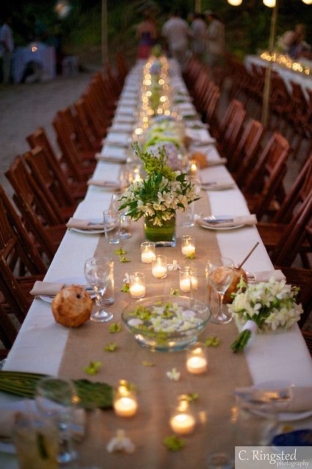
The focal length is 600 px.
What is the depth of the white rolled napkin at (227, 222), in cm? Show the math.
Endpoints: (197, 222), (257, 220)
Real size ≈ 29.7 cm
Apparent size = √((257 − 197)² + (222 − 220)²) = 60 px
Depth = focal length × real size ÷ apparent size = 600 × 29.7 ÷ 60 = 297.0 cm
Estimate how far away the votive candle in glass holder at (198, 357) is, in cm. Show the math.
Endpoints: (196, 344), (196, 374)
Real size ≈ 8.8 cm
Apparent size = 374 − 344 = 30 px
Depth = focal length × real size ÷ apparent size = 600 × 8.8 ÷ 30 = 176.0 cm
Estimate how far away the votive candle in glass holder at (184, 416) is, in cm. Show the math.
Endpoints: (183, 397), (183, 434)
Real size ≈ 8.9 cm
Apparent size = 434 − 397 = 37 px
Depth = focal length × real size ÷ apparent size = 600 × 8.9 ÷ 37 = 144.3 cm
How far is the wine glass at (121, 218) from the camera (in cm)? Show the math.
Endpoints: (114, 193), (128, 238)
Real size ≈ 23.2 cm
Apparent size = √((128 − 114)² + (238 − 193)²) = 47 px
Depth = focal length × real size ÷ apparent size = 600 × 23.2 ÷ 47 = 296.2 cm
